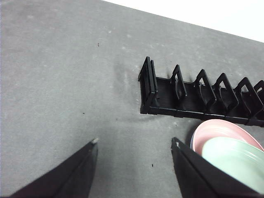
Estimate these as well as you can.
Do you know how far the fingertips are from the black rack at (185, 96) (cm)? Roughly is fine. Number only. 33
